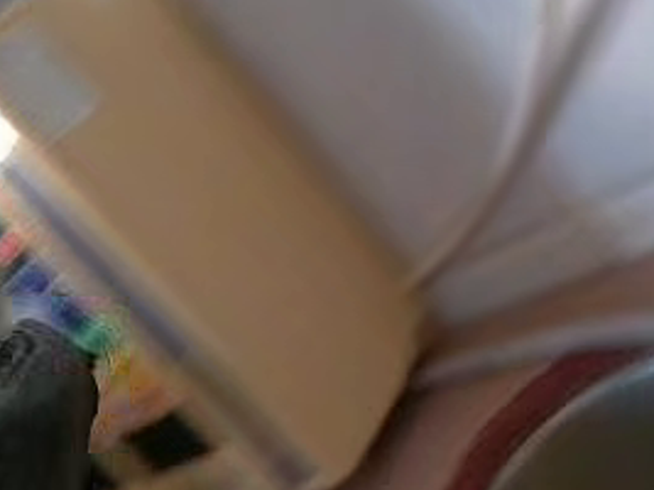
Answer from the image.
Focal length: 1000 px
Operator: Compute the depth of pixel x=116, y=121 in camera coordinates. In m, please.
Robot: 0.465 m
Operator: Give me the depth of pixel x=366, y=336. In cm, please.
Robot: 51.4 cm
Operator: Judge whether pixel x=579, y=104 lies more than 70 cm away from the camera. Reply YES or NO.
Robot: NO
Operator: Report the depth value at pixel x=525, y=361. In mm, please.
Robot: 492 mm
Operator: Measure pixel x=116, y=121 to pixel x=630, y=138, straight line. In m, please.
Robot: 0.243 m
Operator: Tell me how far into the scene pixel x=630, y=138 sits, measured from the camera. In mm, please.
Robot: 471 mm
